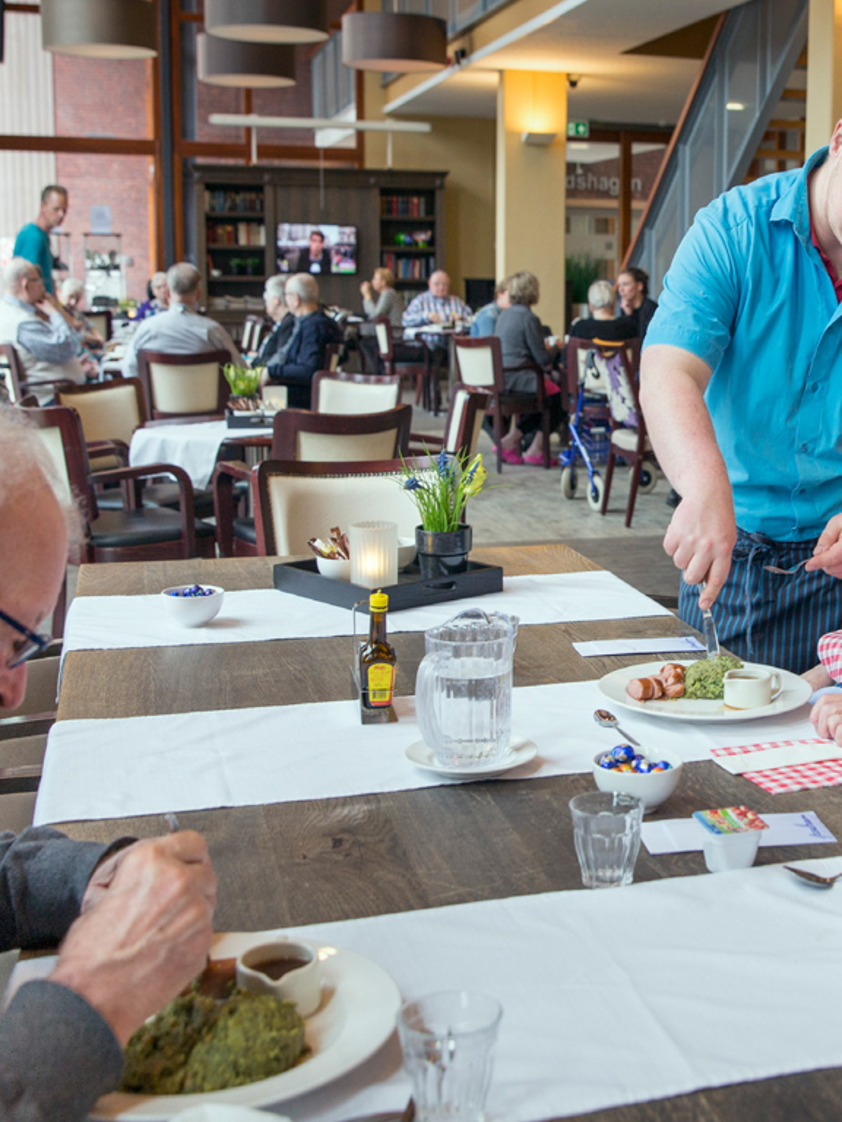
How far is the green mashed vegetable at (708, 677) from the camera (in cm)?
200.4
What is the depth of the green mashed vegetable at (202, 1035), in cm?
102.1
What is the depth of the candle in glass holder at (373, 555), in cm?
262.7
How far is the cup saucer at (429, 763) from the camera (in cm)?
171.3
